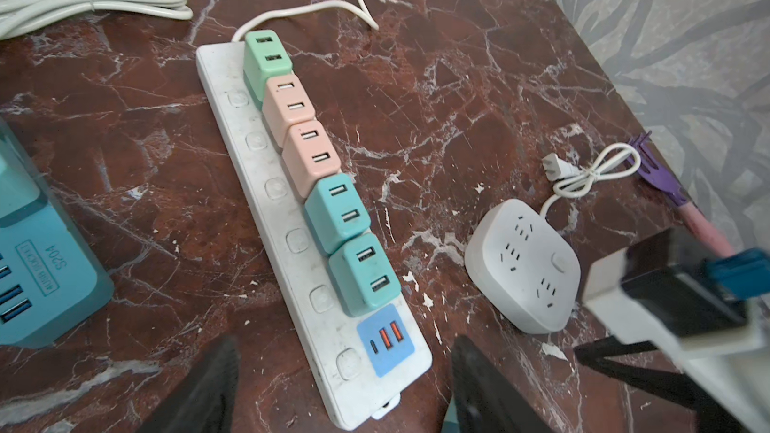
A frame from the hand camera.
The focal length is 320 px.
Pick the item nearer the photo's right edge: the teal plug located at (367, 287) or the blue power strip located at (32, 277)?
The teal plug.
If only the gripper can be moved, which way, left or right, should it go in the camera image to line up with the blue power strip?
Left.
